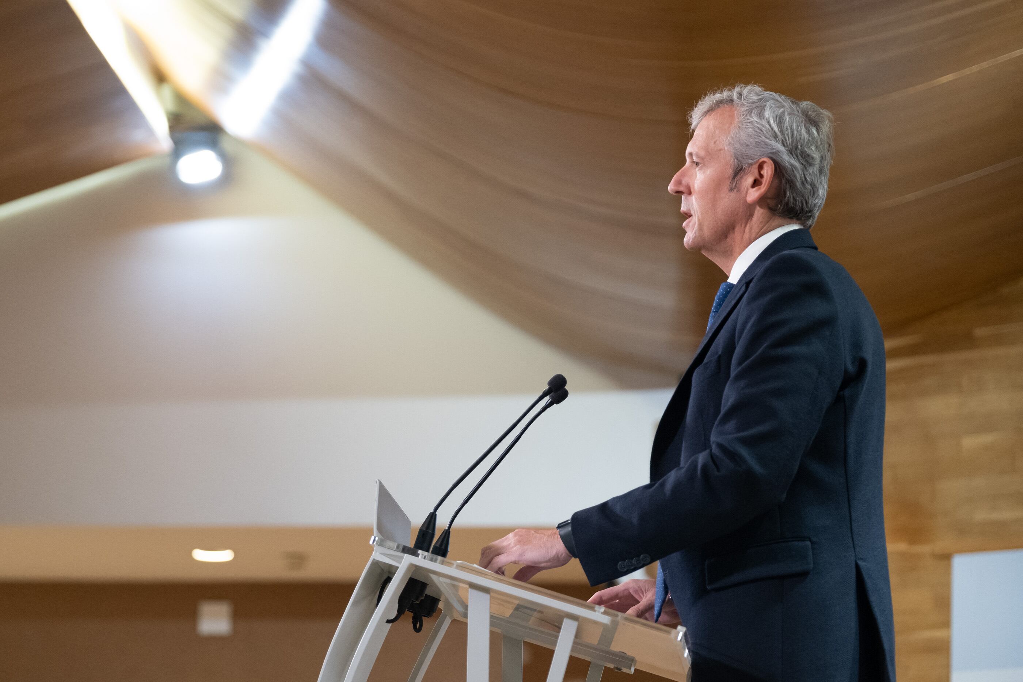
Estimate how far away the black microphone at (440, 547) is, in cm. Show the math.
Edge pixels: (552, 377), (406, 612)
Physical span across the line of sight ~ 37.4 cm
Span in the image = sqrt((552 - 406)**2 + (612 - 377)**2) = 277 px
Focal length ~ 3640 px
Distance = focal length * physical span / span in the image = 3640 * 37.4 / 277 = 491.5 cm
